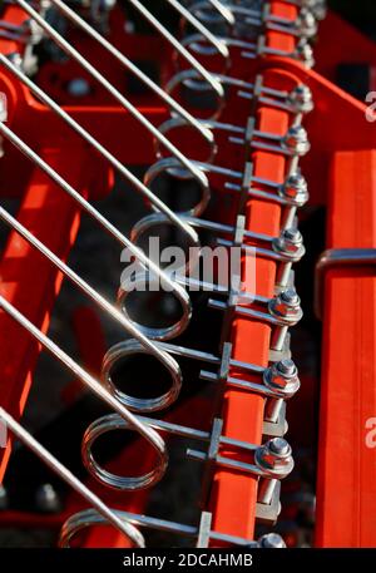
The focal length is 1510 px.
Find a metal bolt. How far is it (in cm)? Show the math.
Pixel: (272, 467)
Edge pixels: (263, 503), (280, 438)
Apparent span = √((280 - 263)² + (503 - 438)²) = 67 px
Real span ≈ 6.0 cm
Depth = focal length · real span / apparent span = 1510 · 6.0 / 67 = 135.2 cm
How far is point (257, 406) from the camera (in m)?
1.407
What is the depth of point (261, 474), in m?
1.351
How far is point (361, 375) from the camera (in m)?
1.480
